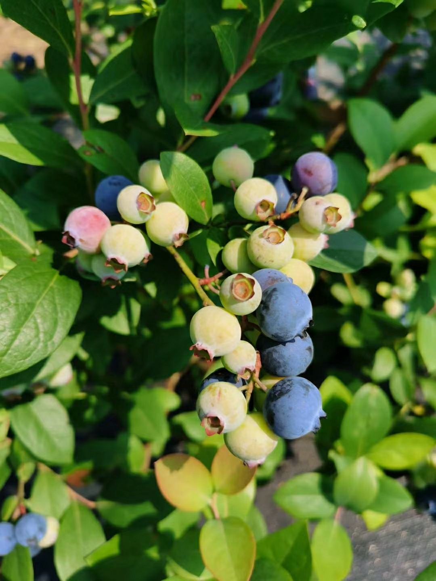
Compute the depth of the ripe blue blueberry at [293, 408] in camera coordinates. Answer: 16.4 cm.
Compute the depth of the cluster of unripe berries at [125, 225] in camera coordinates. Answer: 18.1 cm.
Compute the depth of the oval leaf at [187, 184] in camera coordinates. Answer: 18.7 cm.
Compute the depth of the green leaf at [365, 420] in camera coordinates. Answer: 25.6 cm.
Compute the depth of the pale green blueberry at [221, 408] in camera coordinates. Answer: 16.2 cm.
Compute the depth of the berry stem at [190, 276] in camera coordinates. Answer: 18.6 cm.
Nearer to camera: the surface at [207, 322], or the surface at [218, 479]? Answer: The surface at [207, 322].
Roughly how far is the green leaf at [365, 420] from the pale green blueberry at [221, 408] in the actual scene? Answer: 11.0 cm.
